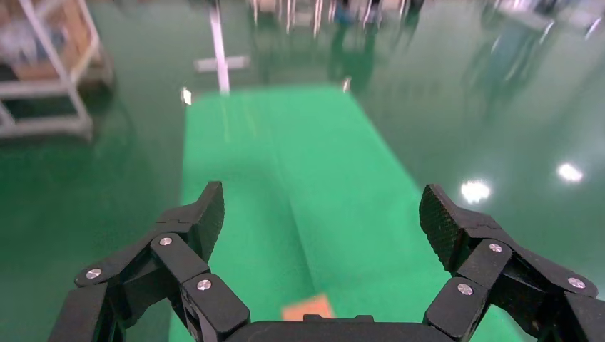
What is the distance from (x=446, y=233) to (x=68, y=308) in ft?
0.403

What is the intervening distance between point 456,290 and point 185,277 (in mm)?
72

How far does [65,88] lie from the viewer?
63.50 inches

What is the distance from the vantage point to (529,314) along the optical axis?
0.302 feet

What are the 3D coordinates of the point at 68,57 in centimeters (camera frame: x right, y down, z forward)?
(-130.1, -64.5, 169.4)

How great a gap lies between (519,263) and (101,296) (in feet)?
0.395

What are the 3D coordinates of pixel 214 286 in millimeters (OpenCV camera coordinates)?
(-23, 29, 81)

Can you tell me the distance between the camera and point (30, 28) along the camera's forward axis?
4.800 feet

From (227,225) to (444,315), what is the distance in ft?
2.211

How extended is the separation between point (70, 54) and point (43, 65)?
8.45 inches

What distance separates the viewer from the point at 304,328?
0.069m

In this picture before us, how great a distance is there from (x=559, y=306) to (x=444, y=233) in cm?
4.4

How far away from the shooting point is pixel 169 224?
110 millimetres

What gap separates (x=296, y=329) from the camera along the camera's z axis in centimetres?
6.8

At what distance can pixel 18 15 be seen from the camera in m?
1.483

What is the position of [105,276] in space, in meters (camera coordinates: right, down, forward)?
(-0.056, 0.028, 0.086)

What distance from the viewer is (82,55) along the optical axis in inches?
72.79

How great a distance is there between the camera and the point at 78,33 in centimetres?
184.3
